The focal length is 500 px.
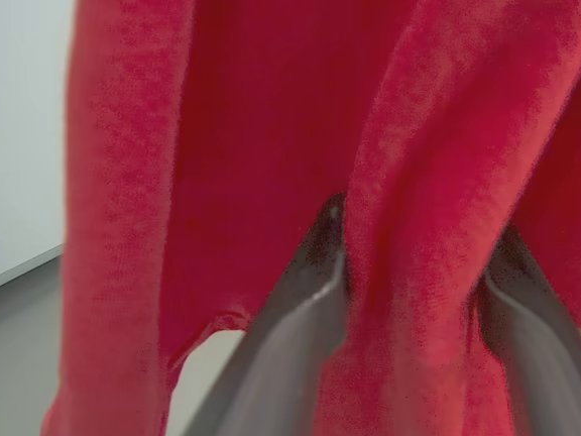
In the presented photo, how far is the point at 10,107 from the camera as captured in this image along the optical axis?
64.7 centimetres

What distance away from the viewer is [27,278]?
850 millimetres

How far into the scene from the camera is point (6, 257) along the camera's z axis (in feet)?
2.45

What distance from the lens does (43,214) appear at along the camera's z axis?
76.0 cm

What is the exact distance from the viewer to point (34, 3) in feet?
1.98
